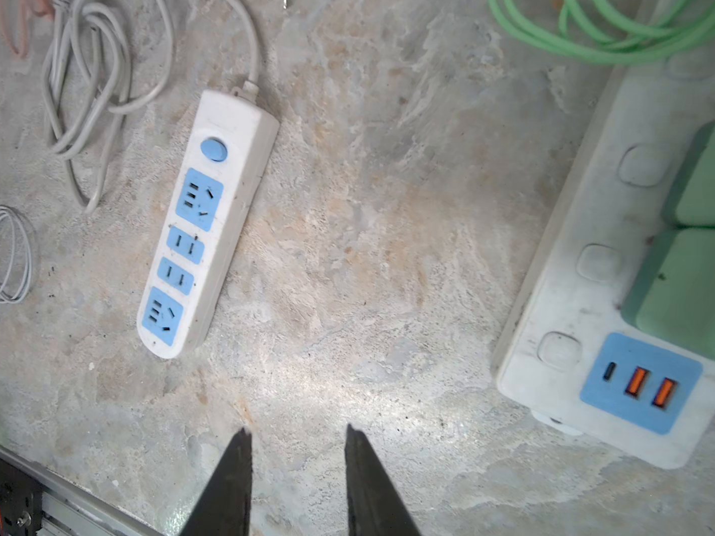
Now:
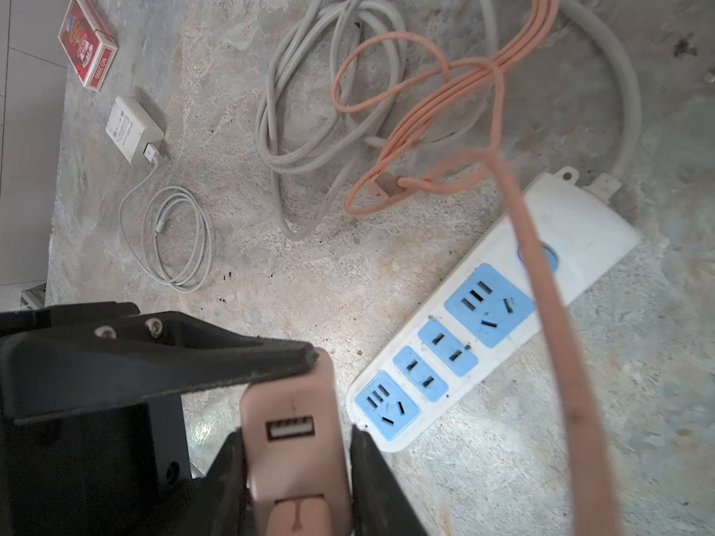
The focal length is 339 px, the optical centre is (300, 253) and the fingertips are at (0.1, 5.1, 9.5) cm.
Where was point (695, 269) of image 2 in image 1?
[318, 131]
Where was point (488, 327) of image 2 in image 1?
[203, 215]
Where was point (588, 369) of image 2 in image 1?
[288, 230]
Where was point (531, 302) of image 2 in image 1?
[220, 184]
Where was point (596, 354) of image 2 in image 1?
[289, 216]
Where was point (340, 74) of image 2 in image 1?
[90, 68]
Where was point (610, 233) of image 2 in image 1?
[244, 115]
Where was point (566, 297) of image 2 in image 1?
[236, 170]
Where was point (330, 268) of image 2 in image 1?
[122, 228]
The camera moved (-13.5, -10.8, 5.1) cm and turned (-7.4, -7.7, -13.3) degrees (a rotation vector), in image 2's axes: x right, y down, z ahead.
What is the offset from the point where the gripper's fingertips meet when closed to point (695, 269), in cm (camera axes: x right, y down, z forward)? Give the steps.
In image 1: (318, 131)
Lens distortion: small
Without the rotation = (318, 131) rotated by (7.4, 7.7, 13.3) degrees = (402, 89)
Disparity in x = 402 - 695 = -293 px
Pixels from centre = 402 - 300 = 102 px
Depth = (focal length * move right - pixels from centre * move ahead) / disparity = (339 * (-13.5) - 102 * 5.1) / (-293) = (-4576.5 - 520.2) / (-293) = -5096.7 / (-293) = 17.4 cm
Right of the camera = (x - centre x) * depth / focal length = (695 - 300) * 17.4 / 339 = 20.3 cm
Down from the camera = (y - centre y) * depth / focal length = (269 - 253) * 17.4 / 339 = 0.8 cm
Offset = (right, down, depth) - fingertips = (20.3, 0.8, 17.4) - (0.1, 5.1, 9.5) = (20.2, -4.3, 7.9) cm
Between the fingers? no
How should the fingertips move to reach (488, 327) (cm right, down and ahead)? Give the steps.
In image 1: (203, 215)
Lens distortion: small
Without the rotation = (203, 215) rotated by (7.4, 7.7, 13.3) degrees = (265, 155)
Disparity in x = 265 - 488 = -223 px
Pixels from centre = 265 - 300 = -35 px
Depth = (focal length * move right - pixels from centre * move ahead) / disparity = (339 * (-13.5) - (-35) * 5.1) / (-223) = (-4576.5 - (-178.5)) / (-223) = -4398 / (-223) = 19.7 cm
Right of the camera ~ 11.0 cm
Down from the camera ~ 4.0 cm
Offset = (right, down, depth) - fingertips = (11.0, 4.0, 19.7) - (0.1, 5.1, 9.5) = (10.9, -1.1, 10.2) cm
Between the fingers? no
